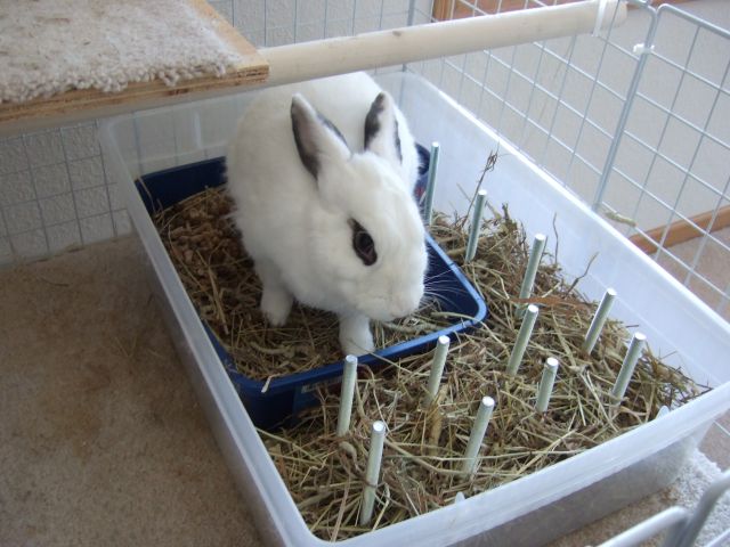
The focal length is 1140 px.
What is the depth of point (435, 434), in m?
0.927
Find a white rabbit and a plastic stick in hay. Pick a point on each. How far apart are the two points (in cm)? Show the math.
White rabbit: pixel (330, 203), depth ≈ 91.0 cm
Plastic stick in hay: pixel (372, 471), depth ≈ 83.5 cm
Gap across the image ≈ 20.4 cm
Depth gap = 91.0 − 83.5 = 7.5 cm
Total distance = √(gap across the image² + depth gap²) = √(20.4² + 7.5²) = 21.7 cm
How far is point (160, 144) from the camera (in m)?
1.199
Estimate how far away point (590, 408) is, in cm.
98.5
